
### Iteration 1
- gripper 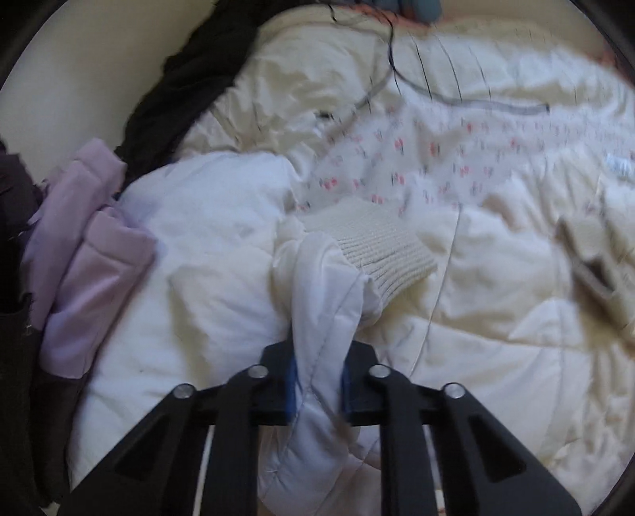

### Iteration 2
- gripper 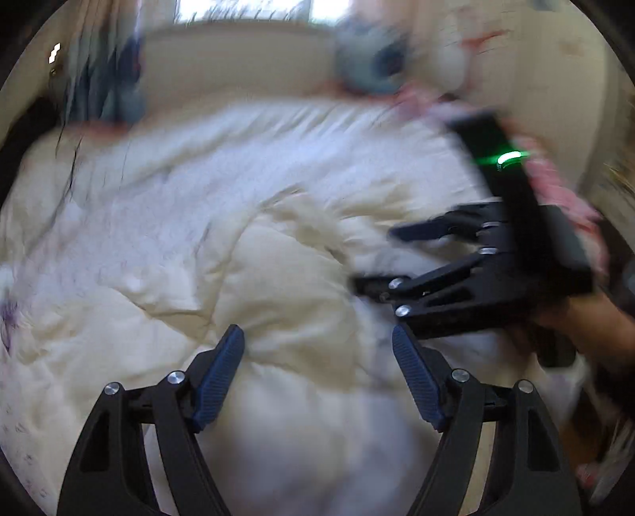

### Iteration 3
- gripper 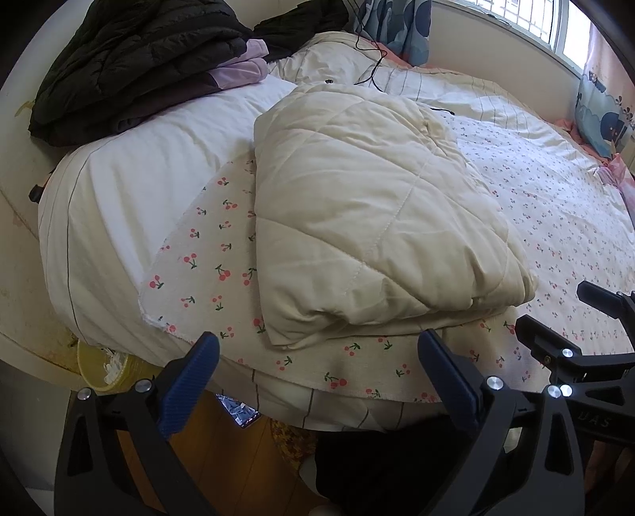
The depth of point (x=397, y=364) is 18.9 cm.
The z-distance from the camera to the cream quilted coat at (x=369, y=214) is 14.7 cm.
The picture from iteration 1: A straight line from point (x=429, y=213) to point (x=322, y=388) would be 18.0 cm long.
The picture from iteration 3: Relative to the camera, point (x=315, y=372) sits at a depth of 19.0 cm.
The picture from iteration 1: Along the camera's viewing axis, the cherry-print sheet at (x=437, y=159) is 22.8 cm out.
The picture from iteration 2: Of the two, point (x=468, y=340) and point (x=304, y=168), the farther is point (x=304, y=168).
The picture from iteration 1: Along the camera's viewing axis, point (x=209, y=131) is 30.9 cm out.
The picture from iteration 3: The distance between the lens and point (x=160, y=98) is 25.2 cm.
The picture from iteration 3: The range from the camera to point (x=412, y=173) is 17.4 cm.
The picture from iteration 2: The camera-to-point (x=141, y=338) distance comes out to 16.2 cm.
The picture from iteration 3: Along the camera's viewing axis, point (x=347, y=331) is 19.5 cm out.
